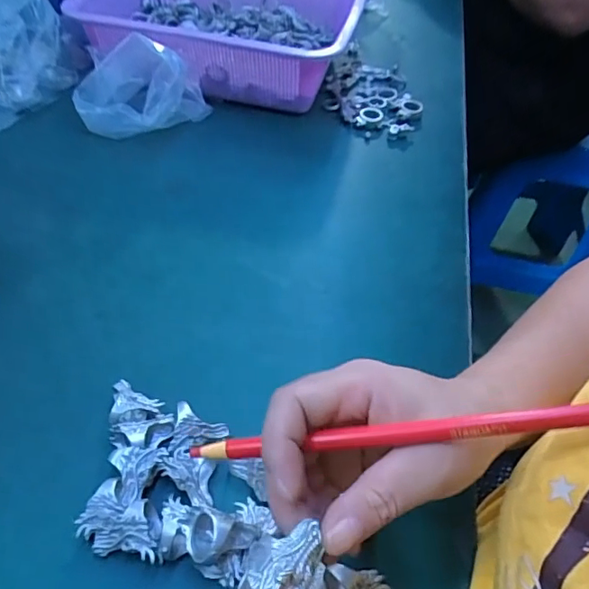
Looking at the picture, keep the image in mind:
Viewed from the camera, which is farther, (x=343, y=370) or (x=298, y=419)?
(x=343, y=370)

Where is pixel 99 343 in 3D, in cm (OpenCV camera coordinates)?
(-14.3, 3.6, 37.0)

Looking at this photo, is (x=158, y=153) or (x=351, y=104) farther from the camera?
(x=351, y=104)

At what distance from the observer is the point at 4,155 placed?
0.525m

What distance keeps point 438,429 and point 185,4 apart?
2.075ft

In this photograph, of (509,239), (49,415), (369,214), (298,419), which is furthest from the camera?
(509,239)

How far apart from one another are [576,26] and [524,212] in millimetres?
772

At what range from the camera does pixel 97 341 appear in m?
0.371

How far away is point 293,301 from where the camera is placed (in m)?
0.416

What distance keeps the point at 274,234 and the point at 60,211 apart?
195 mm

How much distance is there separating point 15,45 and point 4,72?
0.106 ft

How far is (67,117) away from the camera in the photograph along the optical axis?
56.7 cm

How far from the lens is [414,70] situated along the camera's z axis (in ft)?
2.061

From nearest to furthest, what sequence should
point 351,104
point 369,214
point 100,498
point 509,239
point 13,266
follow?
point 100,498 < point 13,266 < point 369,214 < point 351,104 < point 509,239

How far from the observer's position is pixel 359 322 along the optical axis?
40.6 centimetres

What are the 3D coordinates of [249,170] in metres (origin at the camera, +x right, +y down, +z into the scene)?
(-0.044, -0.121, 0.516)

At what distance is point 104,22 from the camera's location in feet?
1.798

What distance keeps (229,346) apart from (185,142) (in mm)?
258

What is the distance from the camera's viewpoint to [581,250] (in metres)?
1.130

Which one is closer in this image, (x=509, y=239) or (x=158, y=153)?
(x=158, y=153)

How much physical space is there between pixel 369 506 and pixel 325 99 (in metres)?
0.494

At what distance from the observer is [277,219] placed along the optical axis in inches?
18.79

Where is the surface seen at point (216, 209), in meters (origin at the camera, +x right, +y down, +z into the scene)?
(-0.072, -0.077, 0.478)
